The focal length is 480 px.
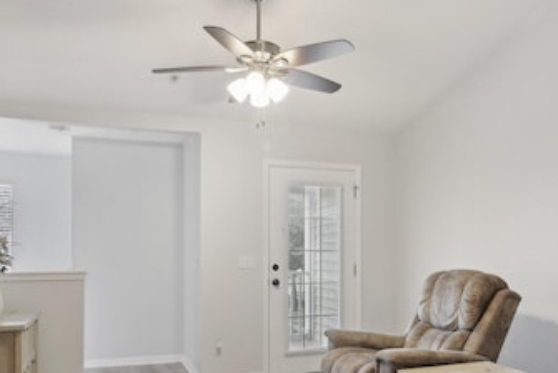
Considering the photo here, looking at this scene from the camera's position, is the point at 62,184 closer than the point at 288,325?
No

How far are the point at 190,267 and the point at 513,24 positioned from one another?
3492 millimetres

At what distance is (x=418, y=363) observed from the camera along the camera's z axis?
8.74 ft

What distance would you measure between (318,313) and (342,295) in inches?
12.2

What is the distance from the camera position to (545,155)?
3.56 metres

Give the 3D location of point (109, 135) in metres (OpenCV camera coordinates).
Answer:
(-1.81, -0.51, 5.15)

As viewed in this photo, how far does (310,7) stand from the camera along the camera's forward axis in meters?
3.38

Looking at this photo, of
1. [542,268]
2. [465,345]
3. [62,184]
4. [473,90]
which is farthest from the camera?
[62,184]

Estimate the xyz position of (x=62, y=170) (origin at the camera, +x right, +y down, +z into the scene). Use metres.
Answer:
(-2.75, -0.17, 6.06)

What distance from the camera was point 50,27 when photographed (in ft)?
11.0

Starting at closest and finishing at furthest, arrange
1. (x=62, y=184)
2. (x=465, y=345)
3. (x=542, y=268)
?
(x=465, y=345) < (x=542, y=268) < (x=62, y=184)

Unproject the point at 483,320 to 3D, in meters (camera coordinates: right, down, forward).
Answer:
(1.28, 0.85, 2.96)

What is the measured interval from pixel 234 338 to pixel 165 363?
1247 mm

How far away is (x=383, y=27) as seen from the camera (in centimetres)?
367

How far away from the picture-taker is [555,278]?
337cm

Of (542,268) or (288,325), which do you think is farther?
(288,325)

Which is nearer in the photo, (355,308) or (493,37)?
(493,37)

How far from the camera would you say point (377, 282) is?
498 centimetres

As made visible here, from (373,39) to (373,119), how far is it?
4.10 ft

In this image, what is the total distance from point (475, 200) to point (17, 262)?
204 inches

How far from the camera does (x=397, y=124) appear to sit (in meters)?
5.09

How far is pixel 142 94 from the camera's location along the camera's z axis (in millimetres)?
4185

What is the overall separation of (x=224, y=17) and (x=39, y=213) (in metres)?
3.92
